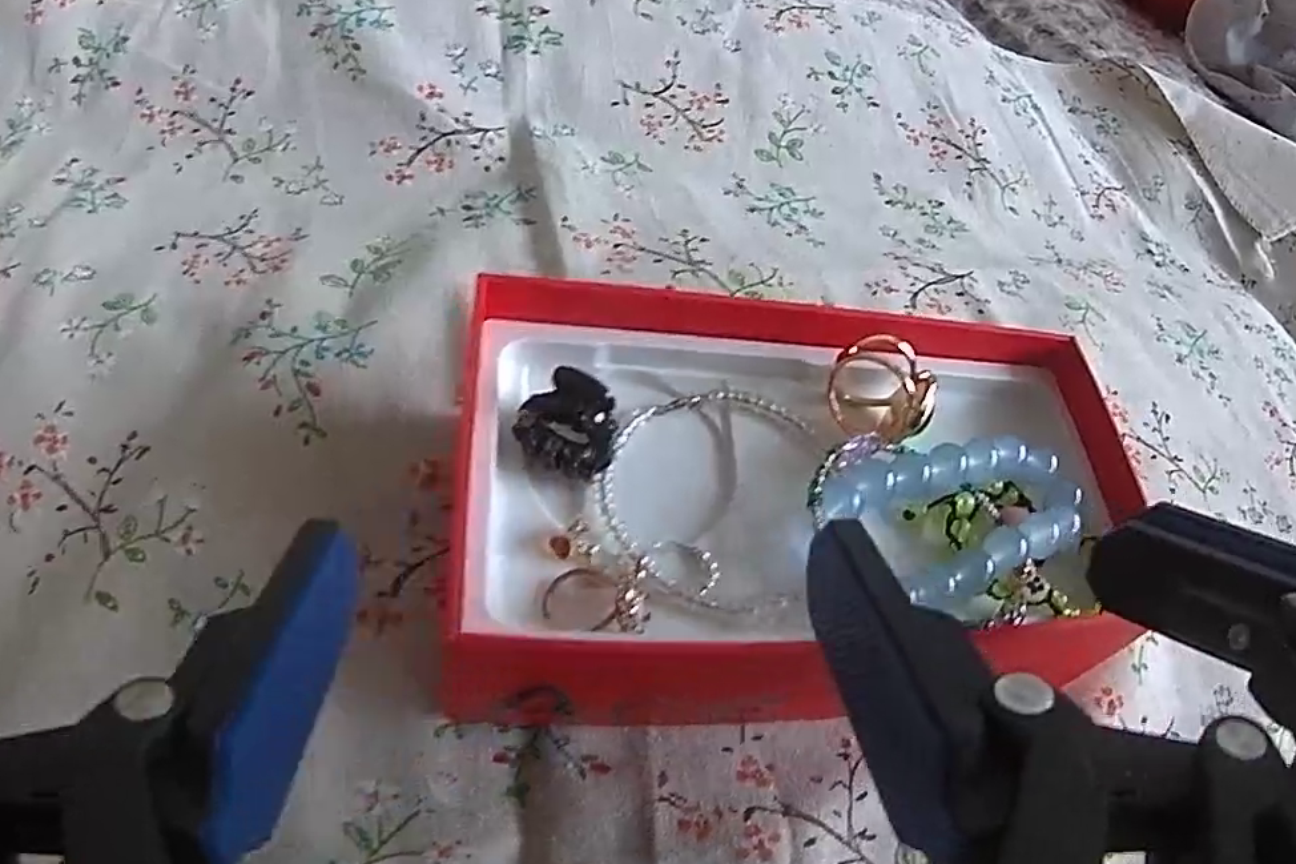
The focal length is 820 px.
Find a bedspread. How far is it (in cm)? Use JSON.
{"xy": [79, 234], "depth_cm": 26.9}
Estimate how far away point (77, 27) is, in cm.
32.4
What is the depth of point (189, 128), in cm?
32.9
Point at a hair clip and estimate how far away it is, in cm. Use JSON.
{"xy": [564, 422], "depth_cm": 18.3}
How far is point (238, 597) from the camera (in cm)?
18.4
